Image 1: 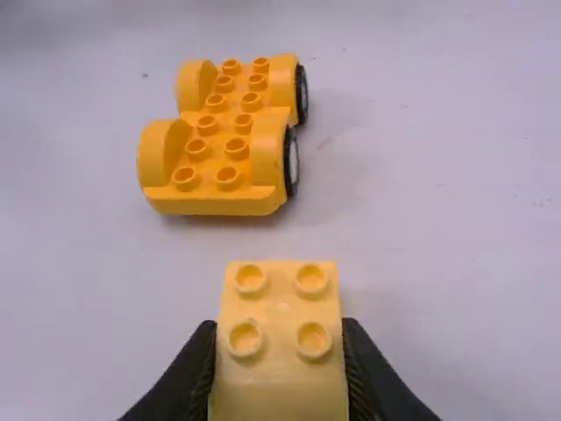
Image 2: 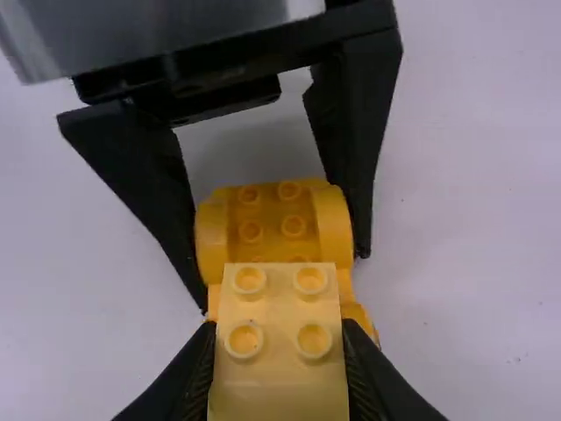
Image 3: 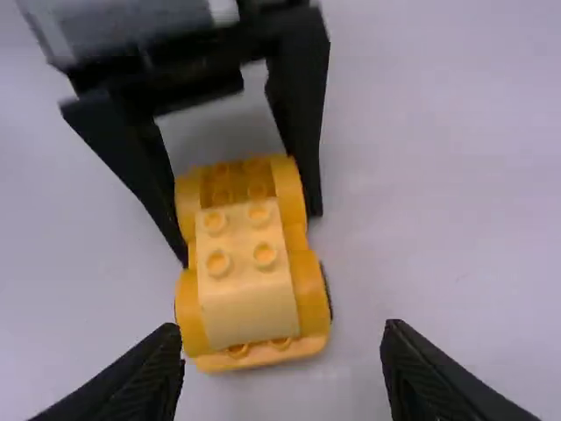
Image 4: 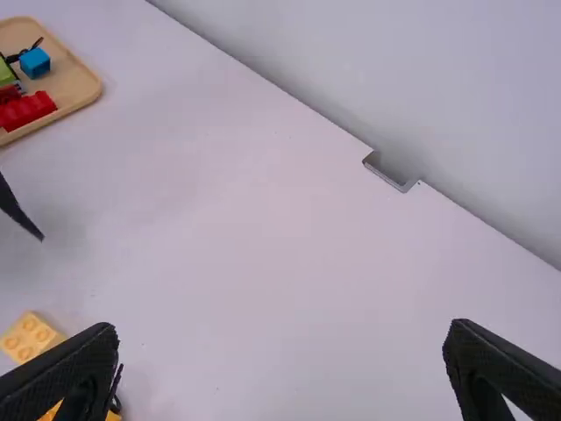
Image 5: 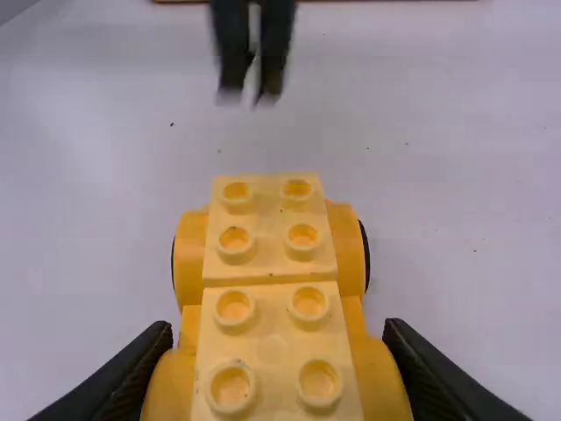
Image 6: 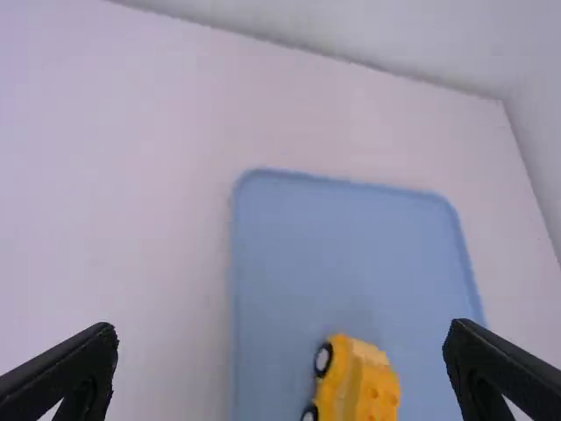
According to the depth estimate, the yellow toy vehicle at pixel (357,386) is 243 mm from the camera.
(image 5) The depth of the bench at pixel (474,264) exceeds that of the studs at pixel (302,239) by 46 mm.
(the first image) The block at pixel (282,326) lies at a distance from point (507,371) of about 64 mm.
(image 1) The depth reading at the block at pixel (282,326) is 91 mm.
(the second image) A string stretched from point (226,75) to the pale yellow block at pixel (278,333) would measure 77 mm.
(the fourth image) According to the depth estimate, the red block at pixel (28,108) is 423 mm from the camera.
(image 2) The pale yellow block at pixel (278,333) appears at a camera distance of 90 mm.
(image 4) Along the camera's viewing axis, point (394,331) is 307 mm out.
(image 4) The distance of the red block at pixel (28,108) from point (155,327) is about 330 mm.
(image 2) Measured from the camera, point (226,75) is 105 mm away.
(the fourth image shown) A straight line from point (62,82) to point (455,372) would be 579 mm long.
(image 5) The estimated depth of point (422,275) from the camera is 129 mm.
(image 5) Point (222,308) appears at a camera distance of 75 mm.
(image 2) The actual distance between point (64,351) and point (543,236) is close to 208 mm.
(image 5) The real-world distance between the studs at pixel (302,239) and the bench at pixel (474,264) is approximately 84 mm.
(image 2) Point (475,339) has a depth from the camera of 131 mm.
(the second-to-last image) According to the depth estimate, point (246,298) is 74 mm from the camera.
